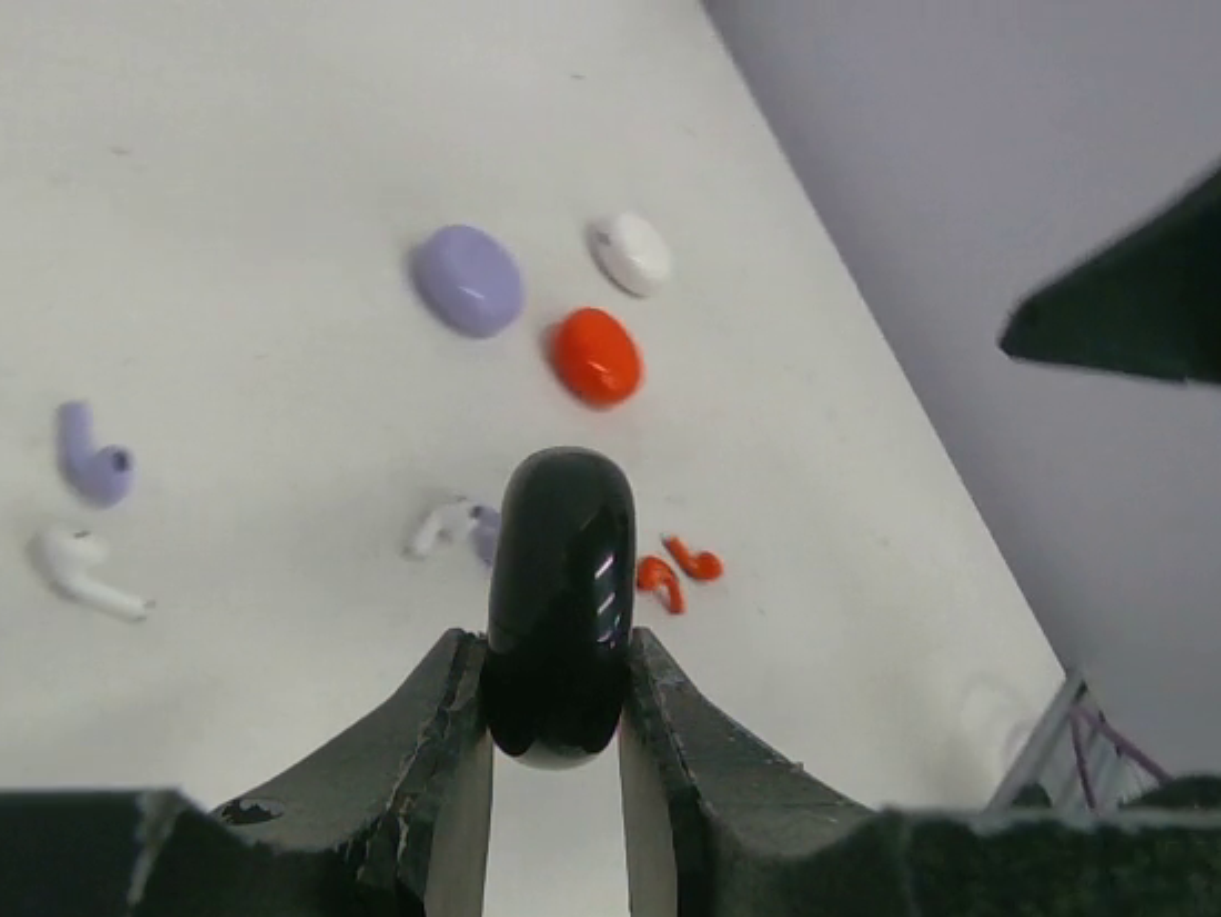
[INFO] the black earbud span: 4.7 cm
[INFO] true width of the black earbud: 2.0 cm
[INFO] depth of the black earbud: 12.1 cm
